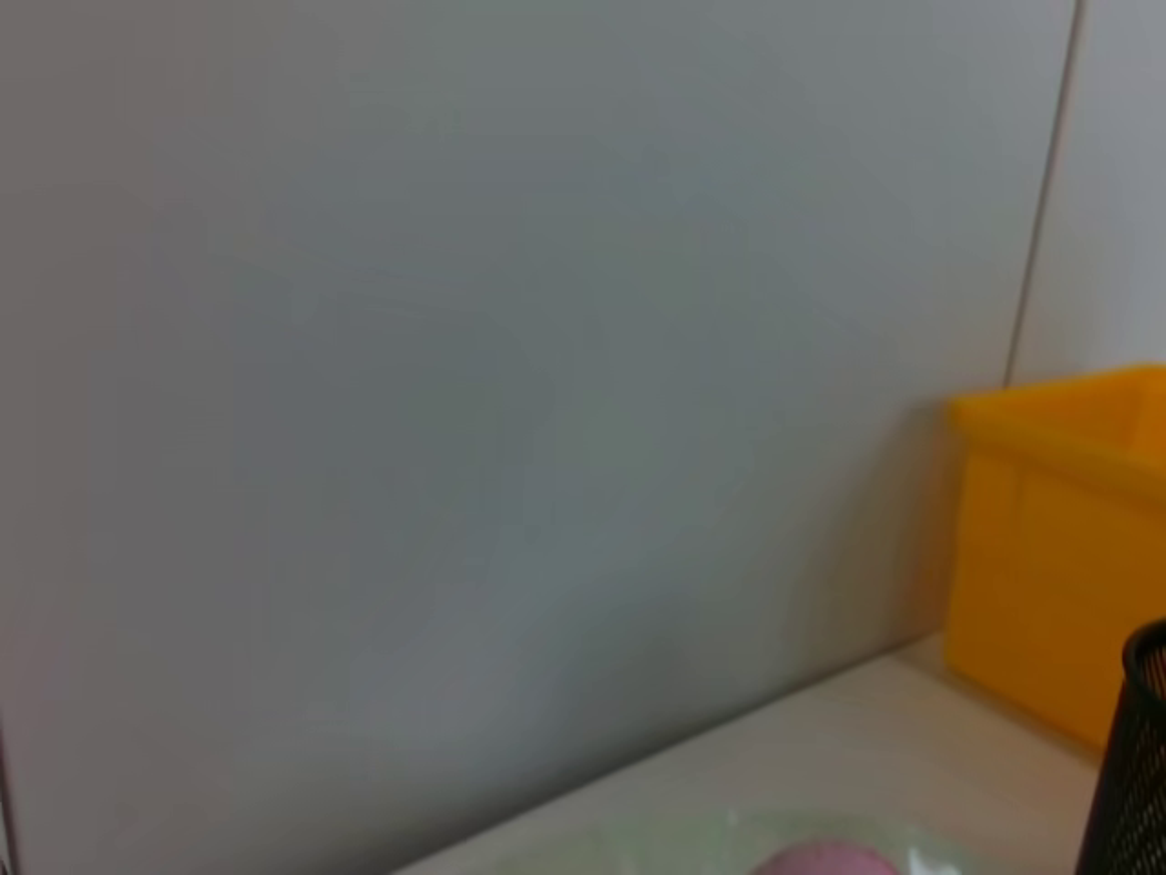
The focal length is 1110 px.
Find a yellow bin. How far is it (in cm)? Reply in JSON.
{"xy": [1063, 505], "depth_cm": 40.9}
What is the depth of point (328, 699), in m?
0.32
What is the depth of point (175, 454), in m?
0.26
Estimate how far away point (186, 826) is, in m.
0.30
